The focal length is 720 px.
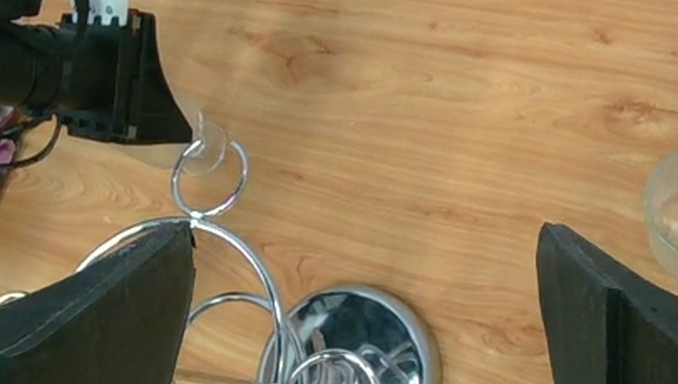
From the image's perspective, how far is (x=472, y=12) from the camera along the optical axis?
621mm

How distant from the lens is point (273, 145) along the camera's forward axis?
66.5 cm

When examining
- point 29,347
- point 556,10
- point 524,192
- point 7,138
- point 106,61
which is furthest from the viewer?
point 7,138

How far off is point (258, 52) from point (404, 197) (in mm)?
225

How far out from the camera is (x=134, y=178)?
72.2 centimetres

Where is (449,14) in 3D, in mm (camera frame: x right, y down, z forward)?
(100, -159, 631)

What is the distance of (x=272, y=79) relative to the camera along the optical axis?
2.266ft

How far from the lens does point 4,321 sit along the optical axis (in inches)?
3.80

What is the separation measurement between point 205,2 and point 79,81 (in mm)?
289

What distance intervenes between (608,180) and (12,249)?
58.6 cm

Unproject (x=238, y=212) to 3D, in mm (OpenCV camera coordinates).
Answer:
(-88, 17, 658)

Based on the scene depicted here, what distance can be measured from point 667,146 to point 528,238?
123 millimetres

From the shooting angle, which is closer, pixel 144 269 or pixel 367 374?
pixel 144 269

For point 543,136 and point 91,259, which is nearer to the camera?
point 543,136

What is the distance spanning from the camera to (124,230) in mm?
684

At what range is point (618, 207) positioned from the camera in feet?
1.70

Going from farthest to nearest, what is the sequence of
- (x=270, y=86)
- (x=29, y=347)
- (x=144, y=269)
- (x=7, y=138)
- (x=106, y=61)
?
(x=7, y=138) > (x=270, y=86) > (x=106, y=61) > (x=144, y=269) > (x=29, y=347)

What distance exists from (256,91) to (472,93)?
215 millimetres

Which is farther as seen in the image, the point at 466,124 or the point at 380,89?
the point at 380,89

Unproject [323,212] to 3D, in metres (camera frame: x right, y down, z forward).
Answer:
(-0.011, 0.016, 0.621)

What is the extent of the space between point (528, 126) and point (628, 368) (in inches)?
19.47

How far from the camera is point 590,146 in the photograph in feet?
1.77

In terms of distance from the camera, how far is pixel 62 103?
0.51m
